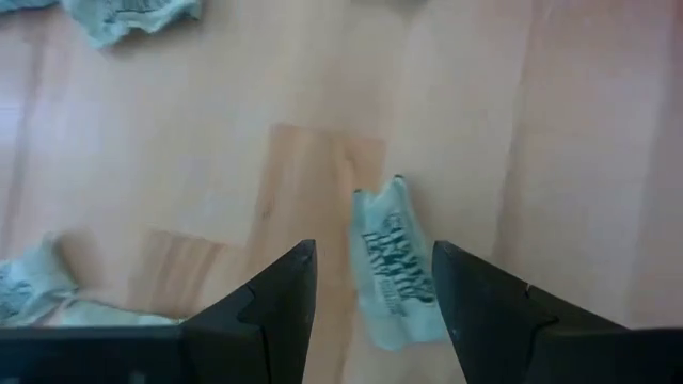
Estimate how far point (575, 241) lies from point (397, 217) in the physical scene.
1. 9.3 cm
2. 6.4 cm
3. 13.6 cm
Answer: 2. 6.4 cm
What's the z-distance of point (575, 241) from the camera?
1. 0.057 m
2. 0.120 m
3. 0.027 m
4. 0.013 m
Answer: 2. 0.120 m
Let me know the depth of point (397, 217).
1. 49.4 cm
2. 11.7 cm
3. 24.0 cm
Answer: 2. 11.7 cm
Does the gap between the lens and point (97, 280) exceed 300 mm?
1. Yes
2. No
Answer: 2. No
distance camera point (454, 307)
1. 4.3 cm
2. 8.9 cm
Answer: 2. 8.9 cm
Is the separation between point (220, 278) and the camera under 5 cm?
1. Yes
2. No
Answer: 2. No
